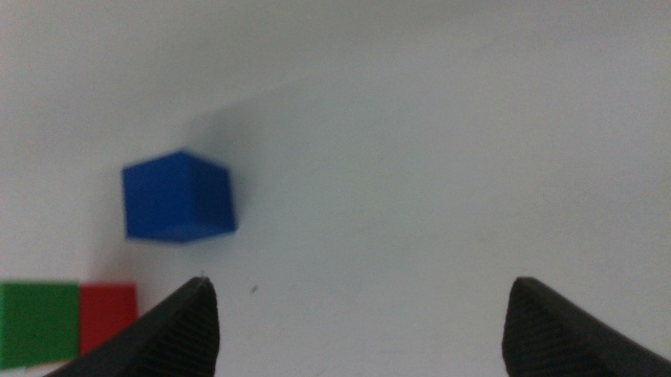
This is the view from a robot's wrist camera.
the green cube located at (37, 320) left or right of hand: Left
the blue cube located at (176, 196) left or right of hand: Left
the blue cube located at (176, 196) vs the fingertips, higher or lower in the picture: Higher
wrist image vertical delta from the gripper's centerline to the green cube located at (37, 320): Down by 3.4 inches
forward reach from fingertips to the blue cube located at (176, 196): 6.9 inches
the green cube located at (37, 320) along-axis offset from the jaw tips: 4.6 inches
